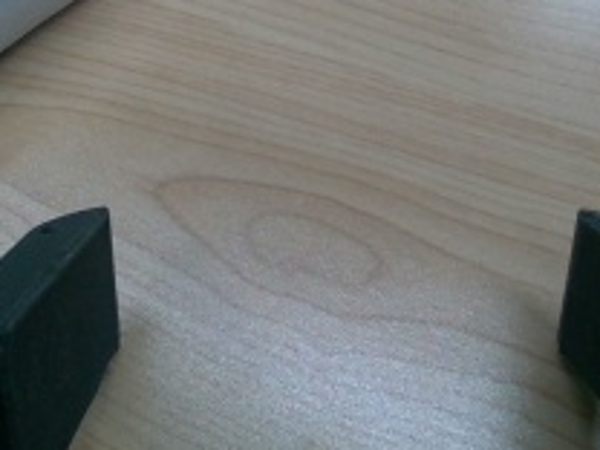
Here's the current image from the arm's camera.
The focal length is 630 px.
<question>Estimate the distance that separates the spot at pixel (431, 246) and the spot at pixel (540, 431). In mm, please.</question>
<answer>Best guess: 35 millimetres.</answer>
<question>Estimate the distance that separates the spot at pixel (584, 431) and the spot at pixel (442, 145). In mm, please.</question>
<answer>Best guess: 58 millimetres.</answer>
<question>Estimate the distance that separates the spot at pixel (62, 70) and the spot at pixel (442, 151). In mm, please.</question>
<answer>Best guess: 85 millimetres.</answer>
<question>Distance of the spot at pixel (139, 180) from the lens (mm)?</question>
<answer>Its depth is about 122 millimetres.</answer>
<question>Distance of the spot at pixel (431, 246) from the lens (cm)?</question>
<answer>The depth is 11.5 centimetres.</answer>
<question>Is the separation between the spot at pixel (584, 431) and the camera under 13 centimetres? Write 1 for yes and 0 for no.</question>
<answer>1</answer>
